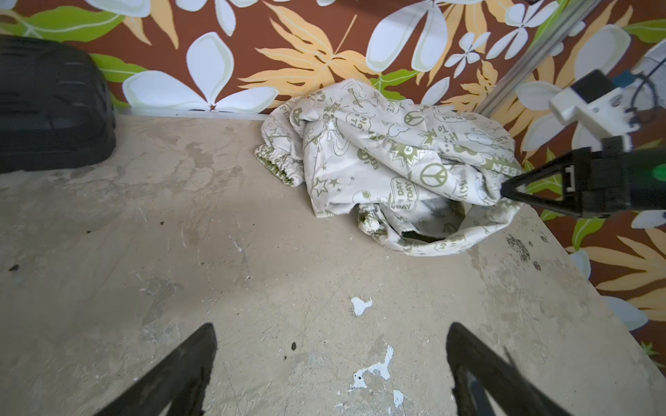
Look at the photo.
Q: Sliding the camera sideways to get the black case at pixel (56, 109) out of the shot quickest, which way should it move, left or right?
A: Right
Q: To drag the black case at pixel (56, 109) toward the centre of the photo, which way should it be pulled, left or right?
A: Right
